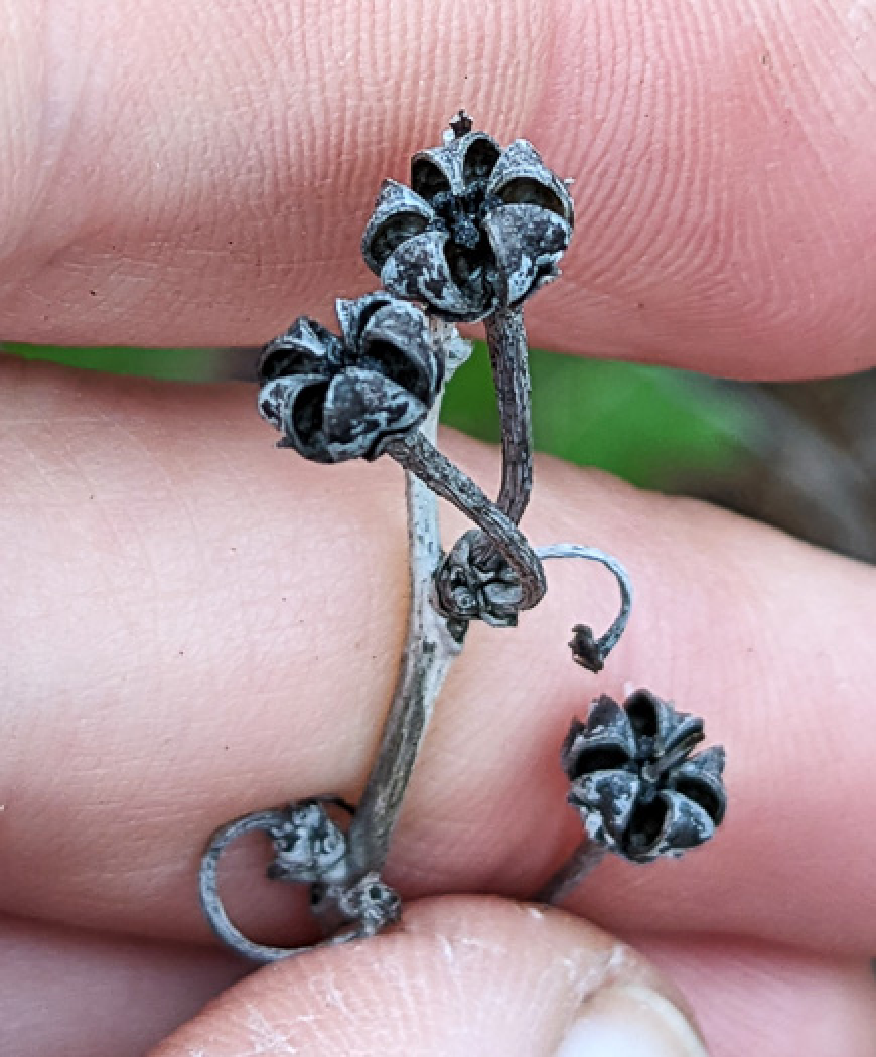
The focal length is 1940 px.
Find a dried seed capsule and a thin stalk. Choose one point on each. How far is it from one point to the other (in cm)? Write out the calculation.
Dried seed capsule: at (470, 226), depth ~ 5.7 cm
Thin stalk: at (411, 685), depth ~ 7.3 cm
Gap across the image ~ 1.5 cm
Depth gap = 7.3 - 5.7 = 1.6 cm
Total distance = sqrt(gap across the image**2 + depth gap**2) = sqrt(1.5**2 + 1.6**2) = 2.2 cm
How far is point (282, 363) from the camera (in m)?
0.06
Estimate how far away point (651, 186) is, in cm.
7.5
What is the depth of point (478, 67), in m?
0.07
